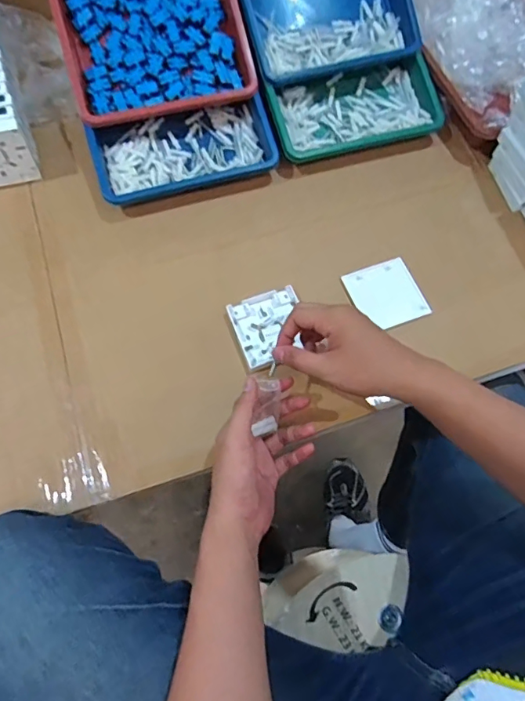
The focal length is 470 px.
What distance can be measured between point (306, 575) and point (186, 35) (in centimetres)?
83.8

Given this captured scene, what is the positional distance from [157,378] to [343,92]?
48.5cm

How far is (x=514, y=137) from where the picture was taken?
2.002 feet

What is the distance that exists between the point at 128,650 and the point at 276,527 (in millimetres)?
776

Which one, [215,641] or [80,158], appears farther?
[80,158]

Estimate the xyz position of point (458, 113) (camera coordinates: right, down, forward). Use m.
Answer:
(0.276, -0.334, 0.668)

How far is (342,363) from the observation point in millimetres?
443

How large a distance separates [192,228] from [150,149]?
127 millimetres

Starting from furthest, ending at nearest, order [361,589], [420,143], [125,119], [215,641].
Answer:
[420,143]
[125,119]
[361,589]
[215,641]

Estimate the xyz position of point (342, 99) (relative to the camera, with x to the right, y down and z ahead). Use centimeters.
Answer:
(11.5, -35.9, 67.8)

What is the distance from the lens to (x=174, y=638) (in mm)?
397

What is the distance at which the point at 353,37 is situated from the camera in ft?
2.207

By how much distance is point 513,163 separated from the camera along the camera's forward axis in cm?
62.5

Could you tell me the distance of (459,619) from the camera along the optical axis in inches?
17.01

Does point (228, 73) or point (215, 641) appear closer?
point (215, 641)

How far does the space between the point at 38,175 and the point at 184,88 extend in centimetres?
23.0

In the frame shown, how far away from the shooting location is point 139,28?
0.627 m

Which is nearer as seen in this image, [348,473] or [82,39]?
[82,39]

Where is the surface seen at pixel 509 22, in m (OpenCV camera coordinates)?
(0.367, -0.486, 0.702)

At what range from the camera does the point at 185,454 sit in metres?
0.547

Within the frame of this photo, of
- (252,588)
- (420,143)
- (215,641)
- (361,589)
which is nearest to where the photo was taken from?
(215,641)

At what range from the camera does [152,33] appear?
2.062ft

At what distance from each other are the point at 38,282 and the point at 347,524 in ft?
2.839
